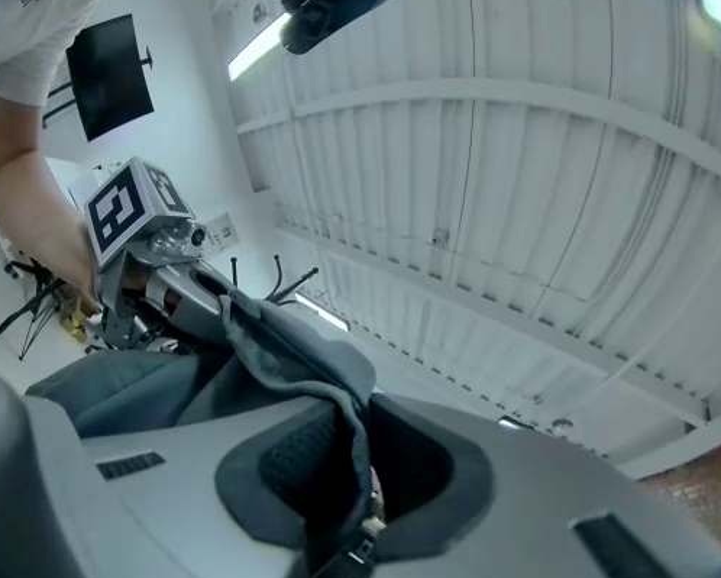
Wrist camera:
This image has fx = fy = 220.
Is the gap between the camera and pixel x=196, y=183 smaller than 1 meter?
1. No 2. Yes
Answer: 1
Checking: how far is pixel x=372, y=304 from my camera right now?
1. 4.21 meters 2. 2.98 meters
Answer: 2
Is the camera closer to pixel x=534, y=289 than to pixel x=443, y=257?
1. Yes 2. No
Answer: 1
Taking pixel x=500, y=265 as the closer one, how much farther is pixel x=220, y=148?
1. 0.41 meters 2. 0.88 meters 3. 1.88 meters 4. 4.01 meters
Answer: 2
